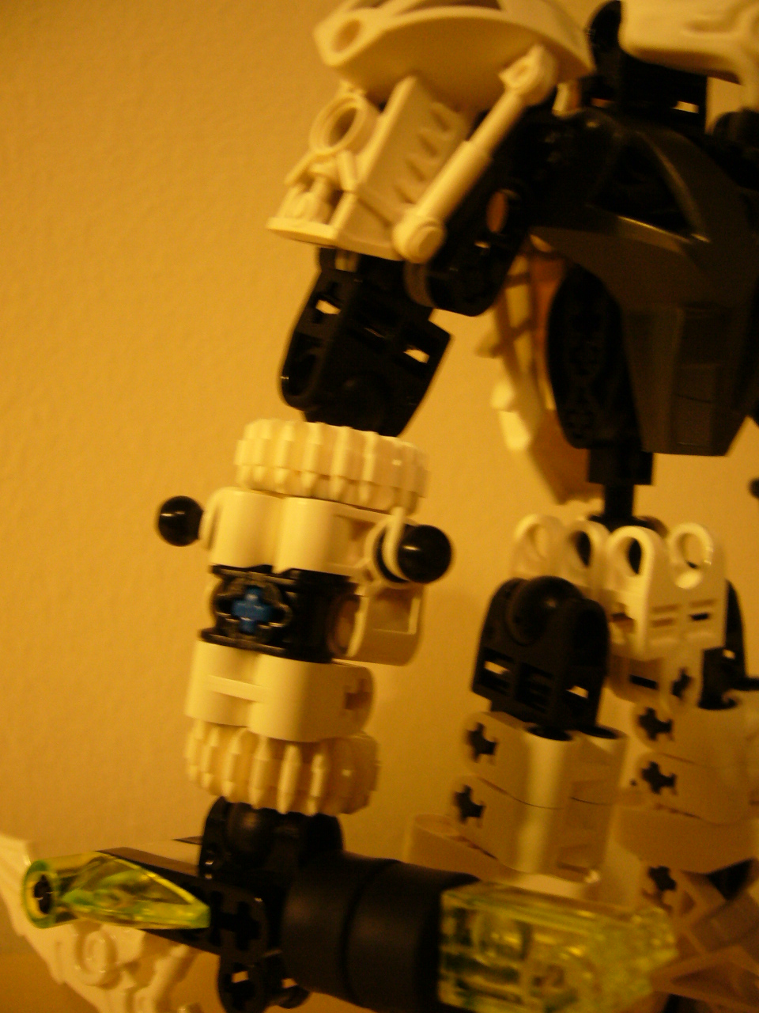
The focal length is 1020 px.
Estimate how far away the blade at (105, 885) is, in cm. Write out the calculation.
Edge pixels: (23, 904), (208, 907)
True size ≈ 2.2 cm
Apparent size = √((208 − 23)² + (907 − 904)²) = 185 px
Distance from the camera = focal length × true size ÷ apparent size = 1020 × 2.2 ÷ 185 = 12.1 cm
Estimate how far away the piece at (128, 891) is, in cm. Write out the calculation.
Edge pixels: (22, 903), (208, 906)
True size ≈ 2.2 cm
Apparent size = √((208 − 22)² + (906 − 903)²) = 186 px
Distance from the camera = focal length × true size ÷ apparent size = 1020 × 2.2 ÷ 186 = 12.1 cm
